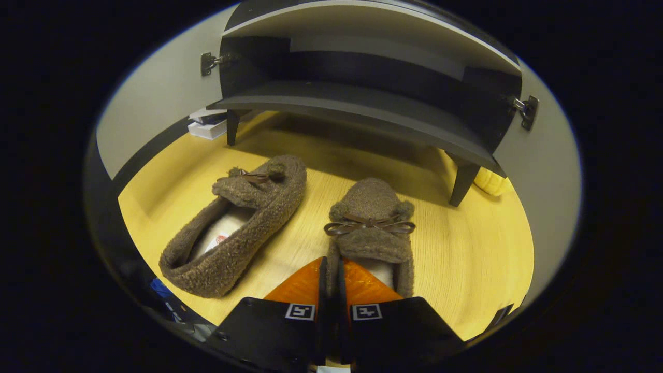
Query: Given 100 mm, is pixel x=356, y=165 nearer the camera than that? (Y/N)
Result: N
Query: For this image, determine the depth of pixel x=239, y=254. Measure in mm. Reply in plain English.
Result: It's about 113 mm away.
Query: Between pixel x=460, y=170 and pixel x=239, y=254, how far is it? Measure in mm. Reply in plain English.
Result: Straight line: 316 mm.
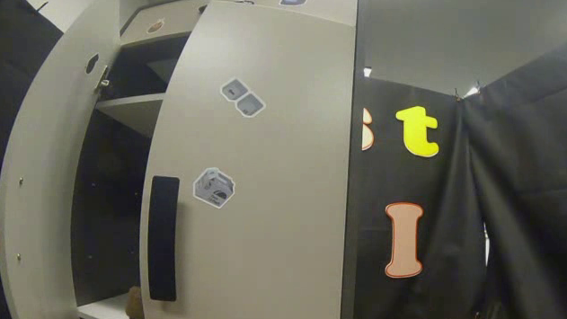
Query: Given 200 mm, is pixel x=309, y=88 nearer the camera than that? (Y/N)
Result: N
Query: For this image, determine the depth of pixel x=404, y=214. Measure in mm. Reply in plain English.
Result: It's about 920 mm away.
Query: Between pixel x=437, y=27 and pixel x=104, y=142, how far is it? Measure in mm. Reply in plain English.
Result: Straight line: 1377 mm.
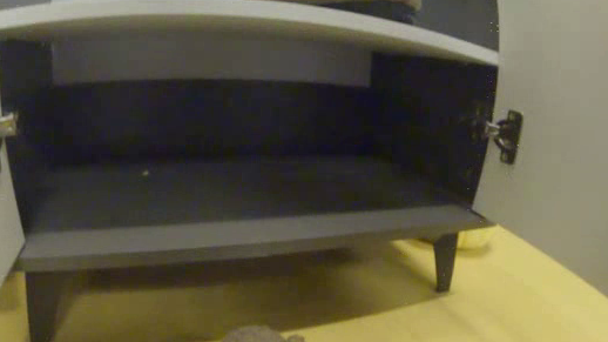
Query: Given 800 mm, is pixel x=275, y=312 nearer the camera than that? (Y/N)
Result: Y
Query: For this image, determine the depth of pixel x=125, y=162. Measure in mm. Reply in plain English.
Result: It's about 433 mm away.
Query: Between pixel x=221, y=162 and pixel x=396, y=75, how far is it? Measure in mm. Reply in plain English.
Result: Straight line: 304 mm.
